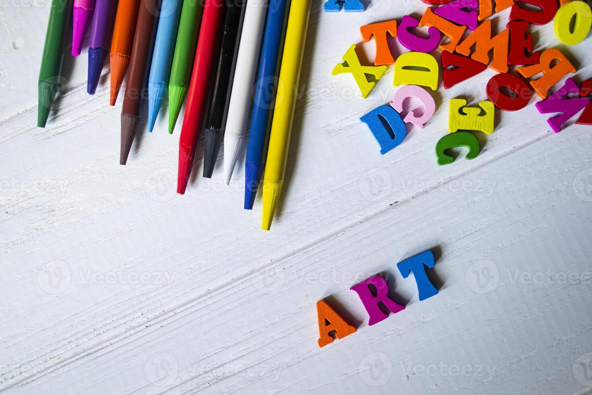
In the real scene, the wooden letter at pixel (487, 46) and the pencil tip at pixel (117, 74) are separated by 14.2 centimetres, point to point.
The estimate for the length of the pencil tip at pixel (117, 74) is 1.9 centimetres.
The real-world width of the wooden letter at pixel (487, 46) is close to 1.7 centimetres.
